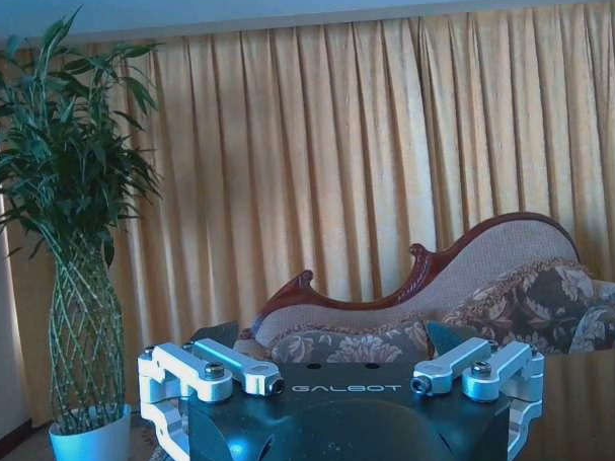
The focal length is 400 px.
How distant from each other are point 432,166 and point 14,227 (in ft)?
8.406

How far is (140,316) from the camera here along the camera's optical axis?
2.447 m

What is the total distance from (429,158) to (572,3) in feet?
4.437

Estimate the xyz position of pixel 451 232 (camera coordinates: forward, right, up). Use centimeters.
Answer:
(250.3, 90.9, -1.3)

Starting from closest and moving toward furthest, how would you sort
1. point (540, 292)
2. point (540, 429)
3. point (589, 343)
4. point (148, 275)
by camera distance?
point (540, 429) < point (589, 343) < point (540, 292) < point (148, 275)

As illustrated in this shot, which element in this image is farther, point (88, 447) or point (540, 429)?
point (88, 447)

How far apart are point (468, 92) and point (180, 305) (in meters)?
2.242

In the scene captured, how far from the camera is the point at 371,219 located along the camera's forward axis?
248.4 cm

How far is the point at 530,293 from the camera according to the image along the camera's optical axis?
1668 millimetres

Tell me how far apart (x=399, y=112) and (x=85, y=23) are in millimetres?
1807

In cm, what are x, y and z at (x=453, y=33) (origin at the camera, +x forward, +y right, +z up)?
(250.4, 92.1, 124.1)

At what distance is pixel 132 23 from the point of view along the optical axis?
214.3 cm

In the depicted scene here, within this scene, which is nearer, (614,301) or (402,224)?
(614,301)

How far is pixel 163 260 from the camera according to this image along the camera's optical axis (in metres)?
2.458

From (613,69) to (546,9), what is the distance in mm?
573

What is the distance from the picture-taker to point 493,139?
8.259 ft

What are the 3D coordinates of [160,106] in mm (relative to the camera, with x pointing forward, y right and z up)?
(2460, -900, 758)

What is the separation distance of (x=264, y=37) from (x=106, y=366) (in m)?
2.034

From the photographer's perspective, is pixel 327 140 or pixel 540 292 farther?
pixel 327 140

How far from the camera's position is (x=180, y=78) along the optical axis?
2462mm

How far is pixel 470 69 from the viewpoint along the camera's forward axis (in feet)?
8.237

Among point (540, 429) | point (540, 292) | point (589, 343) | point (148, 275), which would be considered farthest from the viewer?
point (148, 275)

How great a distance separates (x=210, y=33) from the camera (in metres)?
2.460
